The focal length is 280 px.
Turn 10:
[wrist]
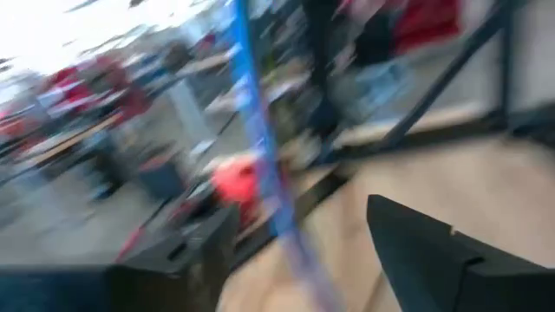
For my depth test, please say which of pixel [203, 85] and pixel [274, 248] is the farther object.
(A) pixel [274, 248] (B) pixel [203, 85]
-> B
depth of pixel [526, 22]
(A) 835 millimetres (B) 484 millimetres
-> B
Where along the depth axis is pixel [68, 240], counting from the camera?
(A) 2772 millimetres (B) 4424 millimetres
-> A
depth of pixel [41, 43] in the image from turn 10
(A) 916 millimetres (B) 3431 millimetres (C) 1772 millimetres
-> B
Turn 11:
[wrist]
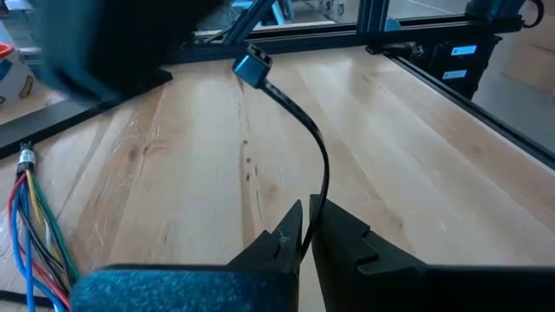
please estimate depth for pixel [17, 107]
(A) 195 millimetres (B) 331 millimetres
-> B
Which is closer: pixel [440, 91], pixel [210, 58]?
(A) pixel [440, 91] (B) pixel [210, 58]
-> A
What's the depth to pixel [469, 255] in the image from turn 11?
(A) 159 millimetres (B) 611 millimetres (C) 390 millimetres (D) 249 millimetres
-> A
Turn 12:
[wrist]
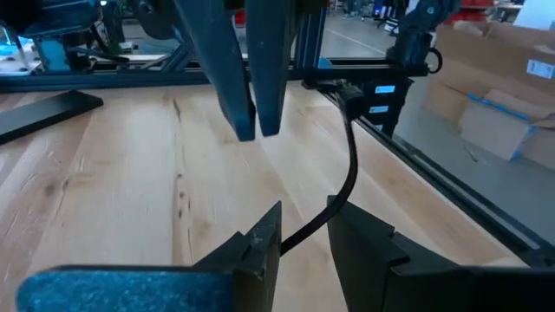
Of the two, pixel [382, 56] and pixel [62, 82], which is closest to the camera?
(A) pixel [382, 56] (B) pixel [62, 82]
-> B
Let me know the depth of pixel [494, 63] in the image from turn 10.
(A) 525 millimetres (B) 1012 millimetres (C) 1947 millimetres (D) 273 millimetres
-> A
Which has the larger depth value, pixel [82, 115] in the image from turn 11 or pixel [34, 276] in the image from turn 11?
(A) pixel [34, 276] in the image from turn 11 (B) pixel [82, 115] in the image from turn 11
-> B
